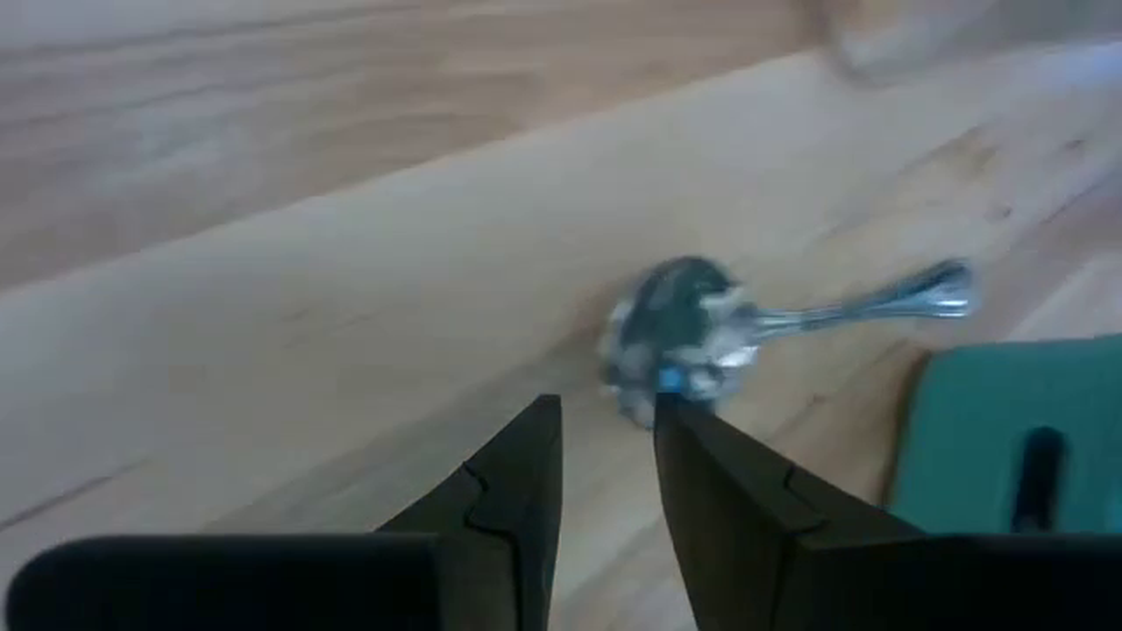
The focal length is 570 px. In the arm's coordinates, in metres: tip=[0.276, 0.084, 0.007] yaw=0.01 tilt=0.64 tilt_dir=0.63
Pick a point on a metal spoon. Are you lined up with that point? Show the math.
Metal spoon: at (682, 333)
Going straight down, the gripper lands at: (617, 420)
Error right in the image ≈ 0.016 m
Error up in the image ≈ 0.016 m
Image right, in the arm's axes = (cos(yaw), sin(yaw)) = (cos(0.01), sin(0.01)) = (1.000, 0.010)
Image up, in the arm's axes = (-sin(yaw), cos(yaw)) = (-0.010, 1.000)
Move = error right * image right + error up * image up = 0.016 * (1.000, 0.010) + 0.016 * (-0.010, 1.000) = (0.016, 0.016) m
New position = tip + move = (0.276, 0.084) + (0.016, 0.016) = (0.292, 0.100) m
Length of the move = sqrt(0.016^2 + 0.016^2) = 0.023 m
Lined up (within 0.02 m)? 0.023 >= 0.02, so no
